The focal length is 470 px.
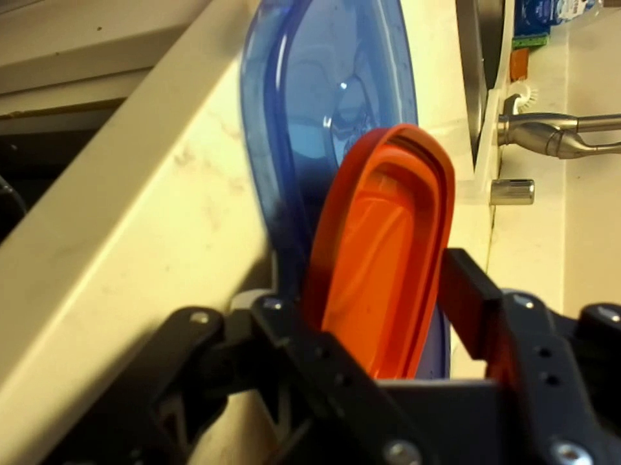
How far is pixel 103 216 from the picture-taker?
0.398 ft

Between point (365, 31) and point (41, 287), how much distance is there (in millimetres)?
206

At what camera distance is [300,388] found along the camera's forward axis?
9.2cm

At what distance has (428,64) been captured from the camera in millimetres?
404

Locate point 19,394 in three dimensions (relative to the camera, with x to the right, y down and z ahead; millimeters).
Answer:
(-60, 33, 95)

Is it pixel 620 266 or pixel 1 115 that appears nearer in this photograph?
pixel 1 115

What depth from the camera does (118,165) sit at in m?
0.136

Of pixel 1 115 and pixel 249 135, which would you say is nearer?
pixel 249 135

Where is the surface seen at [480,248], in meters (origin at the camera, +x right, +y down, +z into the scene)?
(0.265, 0.025, 0.756)

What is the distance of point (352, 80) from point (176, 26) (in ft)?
0.345

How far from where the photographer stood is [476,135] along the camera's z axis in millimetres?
731

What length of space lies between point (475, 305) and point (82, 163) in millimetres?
125

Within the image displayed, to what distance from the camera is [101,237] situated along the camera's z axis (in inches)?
4.54

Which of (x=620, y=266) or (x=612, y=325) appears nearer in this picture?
(x=612, y=325)

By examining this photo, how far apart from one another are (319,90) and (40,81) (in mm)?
232

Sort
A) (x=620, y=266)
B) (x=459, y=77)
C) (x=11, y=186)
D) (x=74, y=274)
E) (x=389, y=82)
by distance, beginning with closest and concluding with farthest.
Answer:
(x=74, y=274), (x=389, y=82), (x=11, y=186), (x=459, y=77), (x=620, y=266)

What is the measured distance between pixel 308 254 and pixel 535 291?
699mm

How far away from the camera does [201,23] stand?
184 mm

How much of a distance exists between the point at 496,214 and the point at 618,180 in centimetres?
20.8

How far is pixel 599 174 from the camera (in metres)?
0.890

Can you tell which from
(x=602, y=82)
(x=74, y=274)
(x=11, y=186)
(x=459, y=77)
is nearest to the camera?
(x=74, y=274)

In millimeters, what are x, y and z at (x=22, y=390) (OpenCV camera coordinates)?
(-60, 33, 95)

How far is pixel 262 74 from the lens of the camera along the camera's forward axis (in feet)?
0.536
